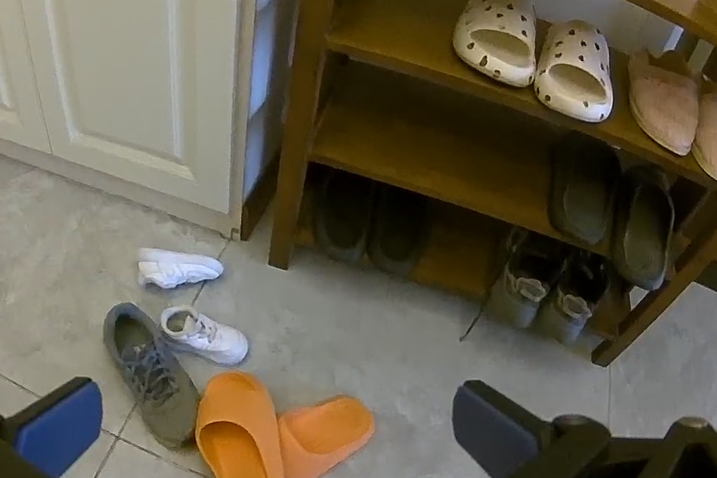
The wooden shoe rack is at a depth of 86.1 cm.
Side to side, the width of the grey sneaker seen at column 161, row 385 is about 7.9 cm.
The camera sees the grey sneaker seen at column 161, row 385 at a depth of 74.2 cm.
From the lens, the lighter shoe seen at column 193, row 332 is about 81.7 cm away.
